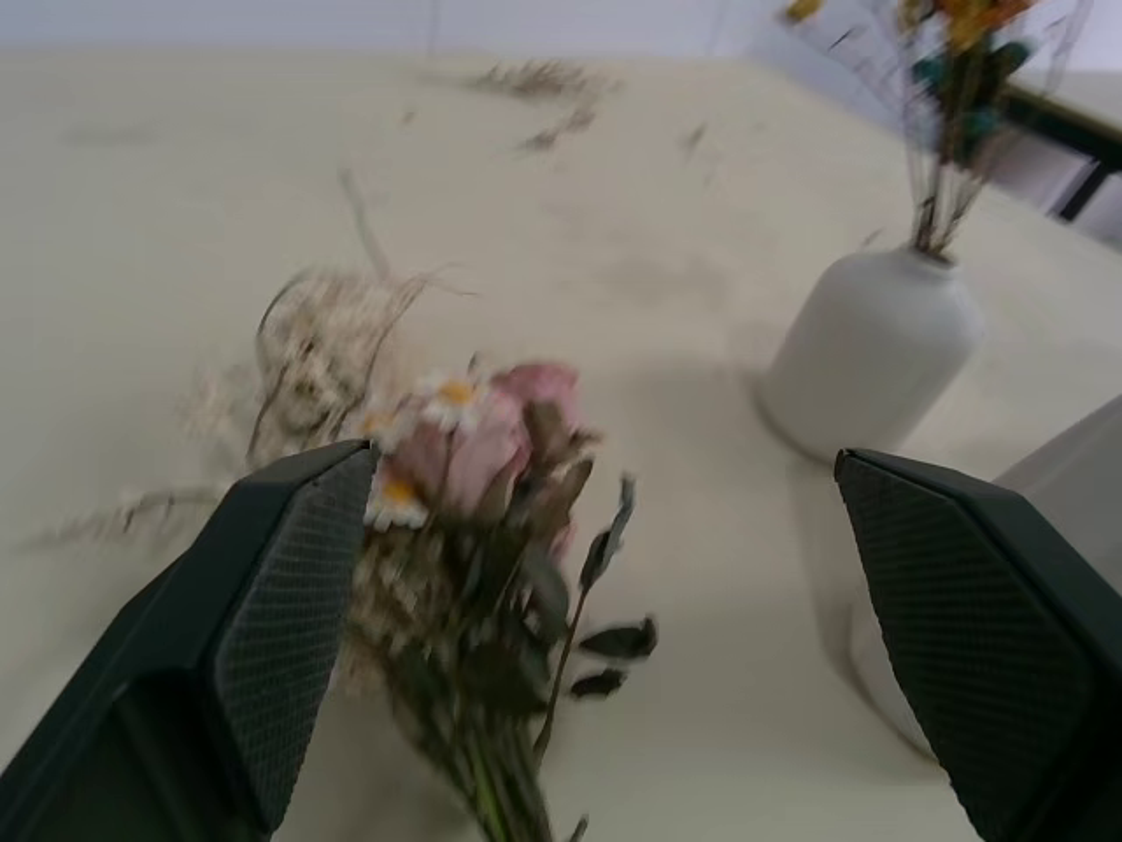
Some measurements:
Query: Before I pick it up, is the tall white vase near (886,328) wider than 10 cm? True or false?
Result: False
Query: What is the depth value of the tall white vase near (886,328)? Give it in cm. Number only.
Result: 28.4
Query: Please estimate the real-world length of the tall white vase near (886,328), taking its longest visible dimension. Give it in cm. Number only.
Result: 9.7
